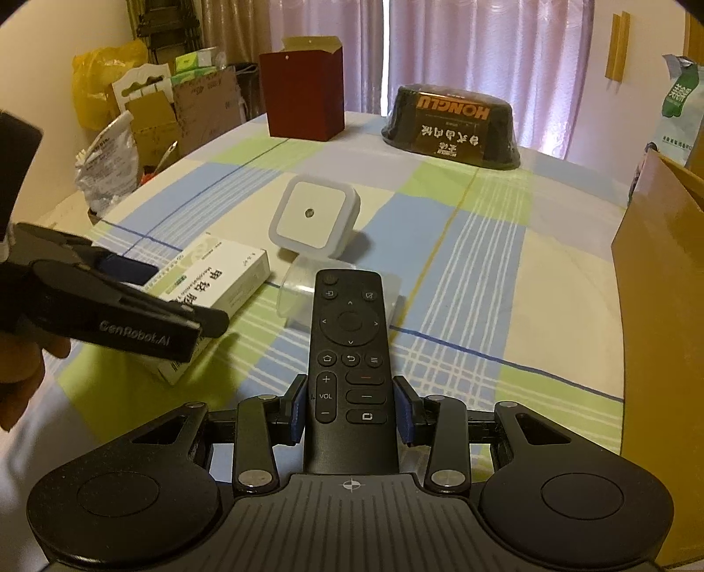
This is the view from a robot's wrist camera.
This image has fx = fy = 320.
How far does the black TV remote at (349, 352) lie from the point of view of this shot?
roughly 13.4 centimeters
How far does the surface at (408, 421) lie from the point of view of this shot?
roughly 9.7 centimeters
Let me know the depth of the surface at (315, 451).
roughly 11.0 centimeters
How far away from the viewer does the surface at (560, 188) sit?
roughly 36.6 centimeters
